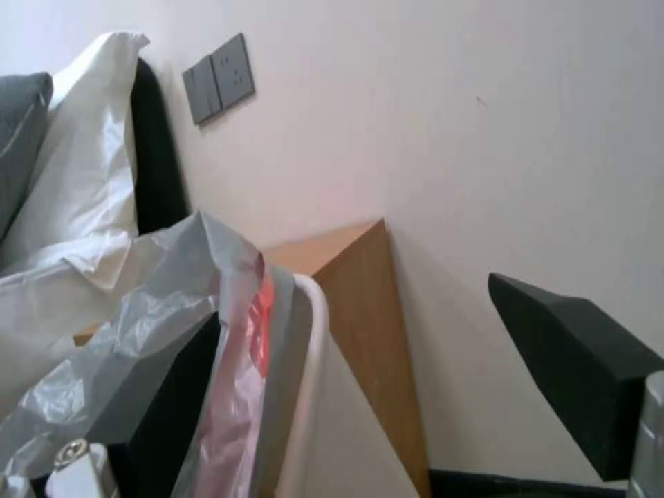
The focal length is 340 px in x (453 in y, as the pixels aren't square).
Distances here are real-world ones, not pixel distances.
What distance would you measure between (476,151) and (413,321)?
24.2 cm

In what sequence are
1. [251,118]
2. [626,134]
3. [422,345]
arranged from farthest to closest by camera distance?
[251,118], [422,345], [626,134]

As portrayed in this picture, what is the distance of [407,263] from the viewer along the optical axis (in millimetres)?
596

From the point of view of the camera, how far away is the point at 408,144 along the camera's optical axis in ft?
1.831

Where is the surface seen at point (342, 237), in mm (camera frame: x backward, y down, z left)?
(-531, -15, -15)

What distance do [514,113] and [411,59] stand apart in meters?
0.165

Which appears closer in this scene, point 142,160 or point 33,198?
point 33,198

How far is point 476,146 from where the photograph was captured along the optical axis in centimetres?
51.3

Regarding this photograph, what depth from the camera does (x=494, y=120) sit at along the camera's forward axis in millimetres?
496

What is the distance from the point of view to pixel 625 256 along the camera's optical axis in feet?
1.495

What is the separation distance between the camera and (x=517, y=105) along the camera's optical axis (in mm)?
480

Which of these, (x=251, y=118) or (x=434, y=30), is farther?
(x=251, y=118)

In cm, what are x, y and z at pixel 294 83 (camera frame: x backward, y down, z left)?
(-62.9, -23.4, 7.2)

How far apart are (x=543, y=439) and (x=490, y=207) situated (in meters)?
0.303

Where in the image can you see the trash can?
(312, 361)

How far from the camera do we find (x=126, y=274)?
2.075ft

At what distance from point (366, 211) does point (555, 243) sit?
0.296 m

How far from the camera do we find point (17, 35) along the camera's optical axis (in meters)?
0.970
